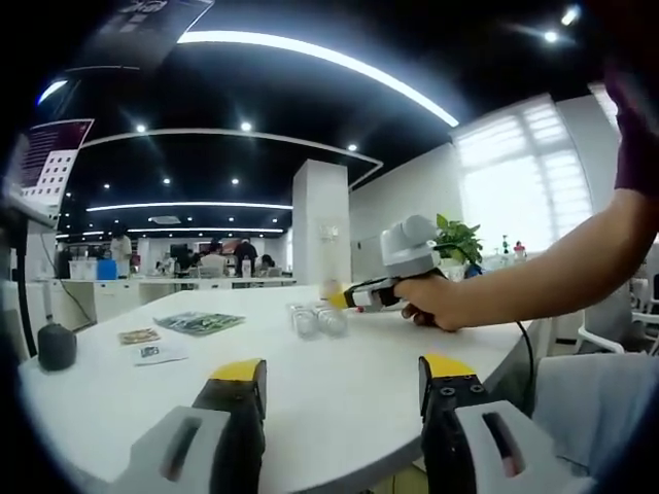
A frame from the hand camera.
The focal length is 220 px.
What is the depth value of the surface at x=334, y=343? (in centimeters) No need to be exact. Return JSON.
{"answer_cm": 23}
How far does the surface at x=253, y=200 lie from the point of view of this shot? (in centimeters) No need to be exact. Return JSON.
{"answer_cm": 428}
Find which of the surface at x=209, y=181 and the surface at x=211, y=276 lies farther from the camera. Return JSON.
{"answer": "surface at x=209, y=181"}
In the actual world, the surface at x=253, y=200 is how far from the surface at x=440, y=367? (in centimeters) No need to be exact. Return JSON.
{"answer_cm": 476}
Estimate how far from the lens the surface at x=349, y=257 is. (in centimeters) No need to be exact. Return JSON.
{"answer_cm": 318}
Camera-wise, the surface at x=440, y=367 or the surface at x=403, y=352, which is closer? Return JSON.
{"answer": "surface at x=440, y=367"}
